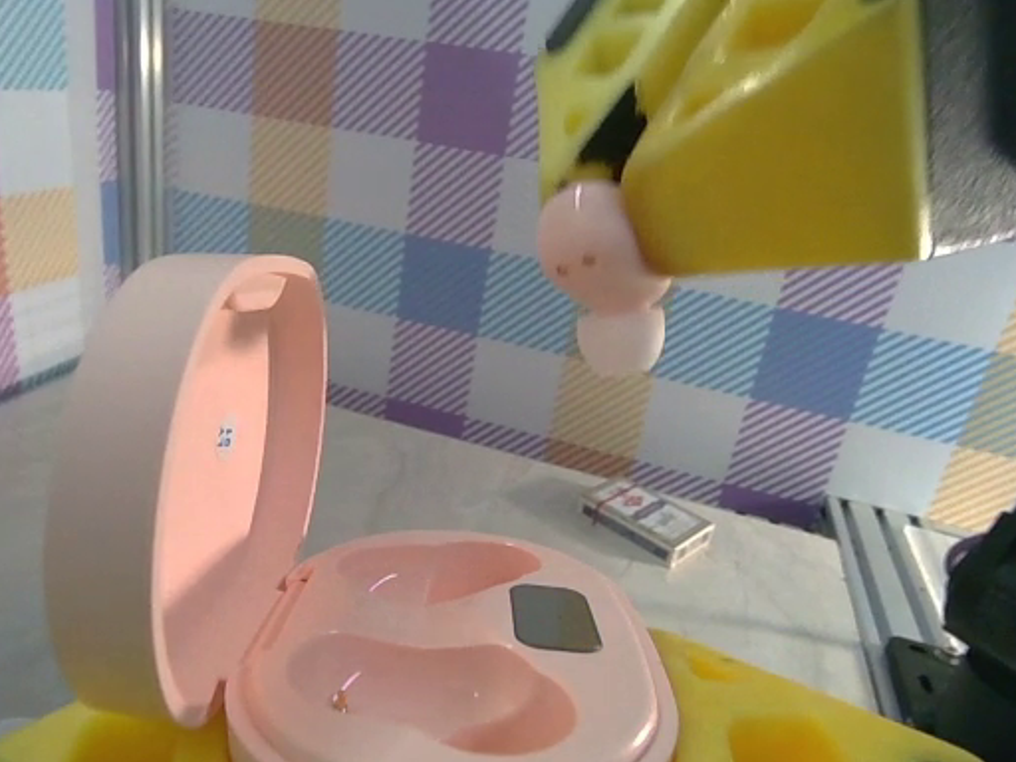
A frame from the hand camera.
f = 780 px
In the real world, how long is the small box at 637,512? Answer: close to 9.4 cm
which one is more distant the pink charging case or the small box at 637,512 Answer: That would be the small box.
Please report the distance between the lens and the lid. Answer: It's roughly 8.0 cm from the lens.
